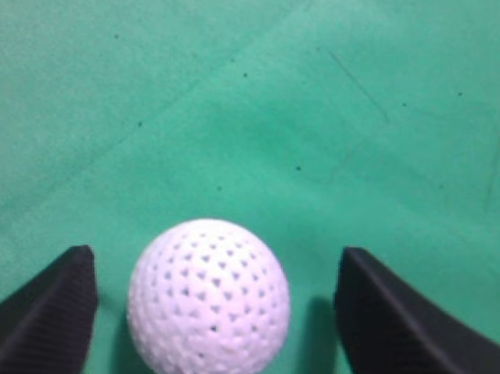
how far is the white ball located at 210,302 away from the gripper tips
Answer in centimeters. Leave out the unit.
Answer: 2.8
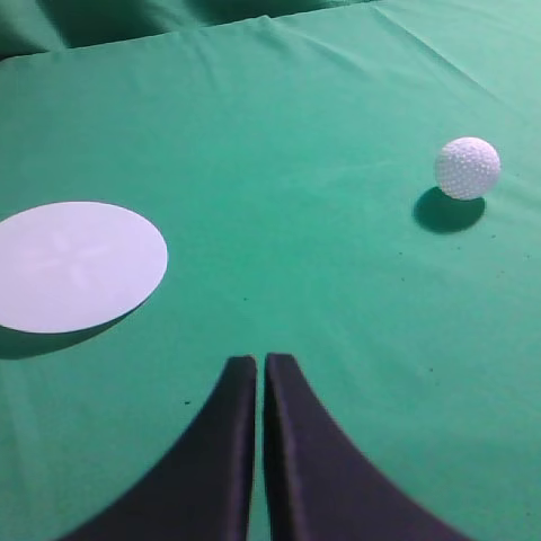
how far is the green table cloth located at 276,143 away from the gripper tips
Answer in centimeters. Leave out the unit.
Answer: 34.8
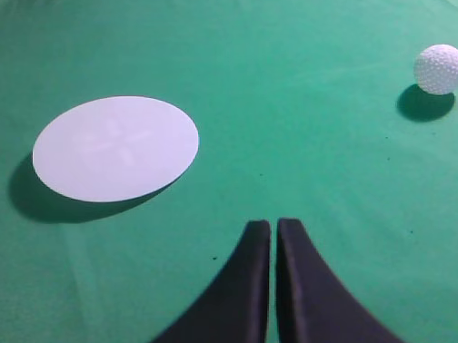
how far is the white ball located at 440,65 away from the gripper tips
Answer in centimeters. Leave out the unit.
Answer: 27.1
